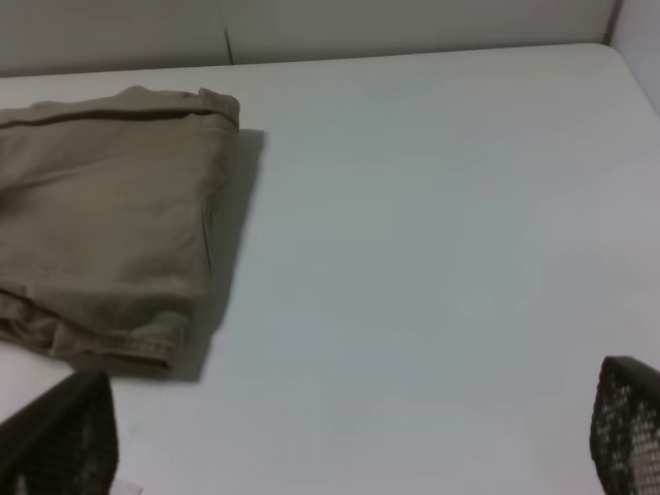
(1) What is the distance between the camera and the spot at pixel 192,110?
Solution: 554 mm
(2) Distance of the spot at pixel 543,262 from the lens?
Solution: 472 mm
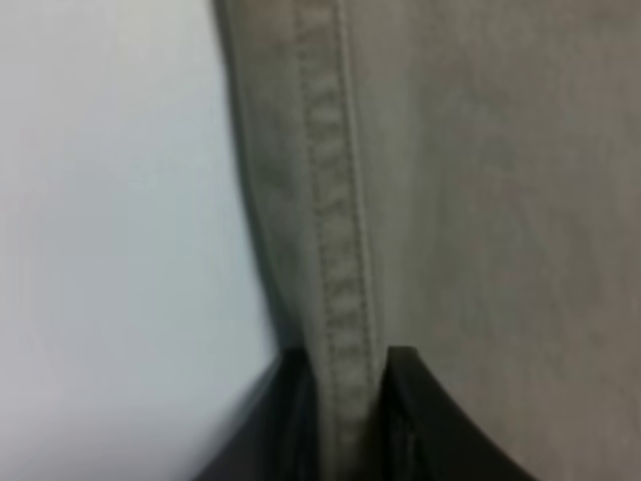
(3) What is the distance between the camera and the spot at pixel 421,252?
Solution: 124 mm
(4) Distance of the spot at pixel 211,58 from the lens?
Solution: 112 mm
